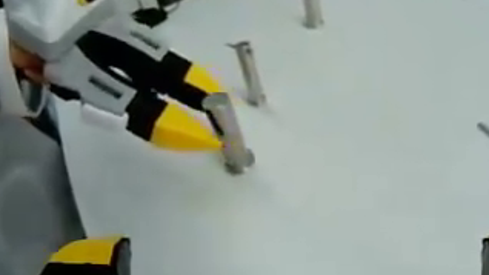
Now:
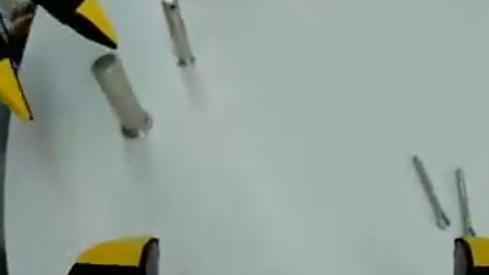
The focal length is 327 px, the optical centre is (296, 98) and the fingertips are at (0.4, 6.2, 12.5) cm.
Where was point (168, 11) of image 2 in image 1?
[243, 56]
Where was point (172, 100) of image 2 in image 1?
[263, 134]
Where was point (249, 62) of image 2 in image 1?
[315, 90]
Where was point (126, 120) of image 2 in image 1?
[231, 159]
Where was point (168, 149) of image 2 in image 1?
[280, 173]
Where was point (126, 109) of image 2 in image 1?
[234, 149]
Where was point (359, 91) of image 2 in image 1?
[415, 91]
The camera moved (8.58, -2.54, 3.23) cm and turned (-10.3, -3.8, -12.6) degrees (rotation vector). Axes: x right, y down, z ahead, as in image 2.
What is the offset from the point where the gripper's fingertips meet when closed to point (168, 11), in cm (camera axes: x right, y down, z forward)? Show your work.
In image 1: (243, 56)
Lens distortion: too large to triangulate
Depth ≈ 23.4 cm
Right of the camera ≈ -10.0 cm
Down from the camera ≈ -6.8 cm
Offset = (right, down, depth) − fingertips = (-10.0, -6.8, 23.4) − (0.4, 6.2, 12.5) = (-10.4, -13.0, 10.9) cm
Between the fingers? no
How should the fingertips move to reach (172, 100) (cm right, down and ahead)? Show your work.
In image 1: (263, 134)
Lens distortion: small
Corrected for the turn = (263, 134) rotated by (10.3, 3.8, 12.6) degrees = (284, 70)
Disparity in x = 284 − 172 = 112 px
Pixels from centre = 284 − 296 = -12 px
Depth = (focal length × move right − pixels from centre × move ahead) / disparity = (327 × 8.58 − (-12) × 3.23) / 112 = (2805.66 − (-38.76)) / 112 = 2844.42 / 112 = 25.4 cm
Right of the camera ≈ -10.1 cm
Down from the camera ≈ 0.2 cm
Offset = (right, down, depth) − fingertips = (-10.1, 0.2, 25.4) − (0.4, 6.2, 12.5) = (-10.5, -6.0, 12.9) cm
Between the fingers? no
